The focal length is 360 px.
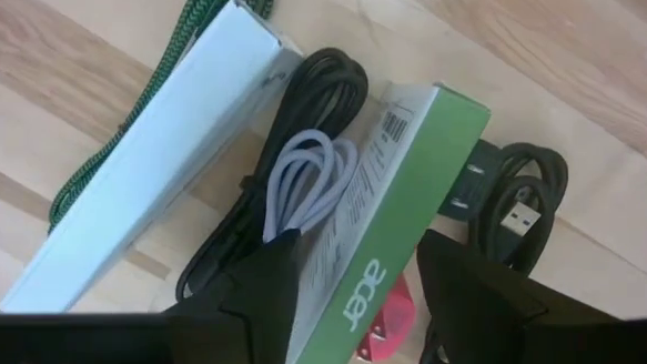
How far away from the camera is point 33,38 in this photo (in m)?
0.170

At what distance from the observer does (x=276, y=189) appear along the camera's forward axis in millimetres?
150

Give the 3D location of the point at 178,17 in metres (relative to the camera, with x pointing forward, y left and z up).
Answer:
(0.163, 0.066, 0.075)

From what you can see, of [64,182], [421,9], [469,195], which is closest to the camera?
[469,195]

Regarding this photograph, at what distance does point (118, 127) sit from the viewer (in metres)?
0.178

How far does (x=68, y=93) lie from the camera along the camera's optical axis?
0.176 m

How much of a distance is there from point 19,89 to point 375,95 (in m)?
0.174

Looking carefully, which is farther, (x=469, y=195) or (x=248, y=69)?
(x=469, y=195)

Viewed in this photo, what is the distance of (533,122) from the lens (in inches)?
6.56

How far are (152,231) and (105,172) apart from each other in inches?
4.14

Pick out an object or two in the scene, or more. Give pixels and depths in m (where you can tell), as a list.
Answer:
- white cable [304, 178]
- white-and-green box [397, 212]: 0.093 m
- black cable [311, 102]

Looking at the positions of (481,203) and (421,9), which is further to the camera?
(421,9)

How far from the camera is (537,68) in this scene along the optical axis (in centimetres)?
16.0

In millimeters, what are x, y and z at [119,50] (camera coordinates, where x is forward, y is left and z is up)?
(169, 96, 62)

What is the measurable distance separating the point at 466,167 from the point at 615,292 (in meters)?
0.136

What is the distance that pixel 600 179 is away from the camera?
6.77 inches

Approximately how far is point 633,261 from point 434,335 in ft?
0.361

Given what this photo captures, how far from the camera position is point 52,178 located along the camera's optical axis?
0.615 ft
